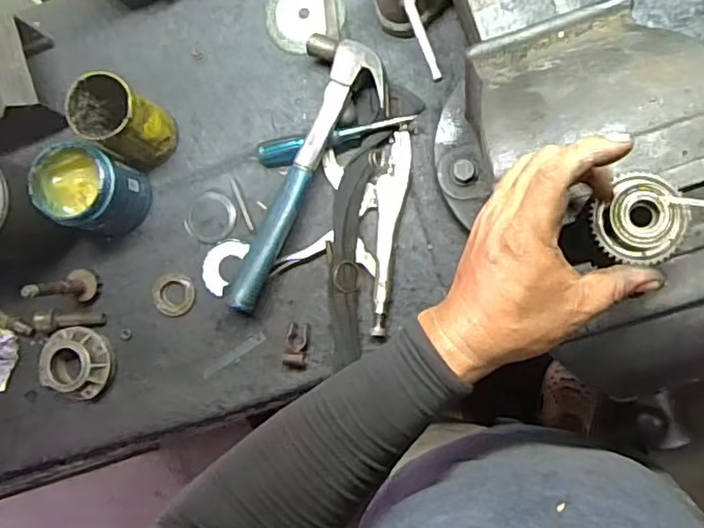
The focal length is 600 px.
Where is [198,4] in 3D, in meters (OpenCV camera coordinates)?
(-0.195, -0.331, 0.783)

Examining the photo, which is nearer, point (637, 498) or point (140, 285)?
point (637, 498)

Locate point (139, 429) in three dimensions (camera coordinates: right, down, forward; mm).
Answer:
(-252, 196, 734)

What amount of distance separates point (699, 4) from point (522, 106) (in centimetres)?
39.1

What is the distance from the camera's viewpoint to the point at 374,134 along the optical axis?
2.336 feet

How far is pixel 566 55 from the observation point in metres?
0.489

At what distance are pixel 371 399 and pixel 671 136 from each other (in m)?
0.276

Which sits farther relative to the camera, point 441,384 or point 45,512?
point 45,512

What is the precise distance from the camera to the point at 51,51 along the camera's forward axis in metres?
0.789

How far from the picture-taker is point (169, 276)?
2.461 feet

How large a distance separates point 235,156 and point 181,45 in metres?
0.162

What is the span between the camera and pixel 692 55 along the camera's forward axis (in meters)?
0.431

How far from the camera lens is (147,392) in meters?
0.727

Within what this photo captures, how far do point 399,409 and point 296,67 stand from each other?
505mm

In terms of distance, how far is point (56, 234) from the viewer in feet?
2.422

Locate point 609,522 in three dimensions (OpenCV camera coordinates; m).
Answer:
(0.151, 0.151, 0.343)

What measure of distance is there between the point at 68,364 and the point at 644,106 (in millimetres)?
688

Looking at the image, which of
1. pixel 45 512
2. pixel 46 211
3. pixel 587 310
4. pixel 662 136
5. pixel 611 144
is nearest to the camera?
pixel 611 144

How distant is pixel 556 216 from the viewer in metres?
0.335

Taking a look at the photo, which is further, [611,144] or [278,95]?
[278,95]

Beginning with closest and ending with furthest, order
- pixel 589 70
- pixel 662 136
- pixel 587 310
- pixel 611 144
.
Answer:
pixel 611 144 → pixel 587 310 → pixel 662 136 → pixel 589 70

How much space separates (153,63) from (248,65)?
0.401ft

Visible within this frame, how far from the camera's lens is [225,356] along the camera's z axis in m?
0.732
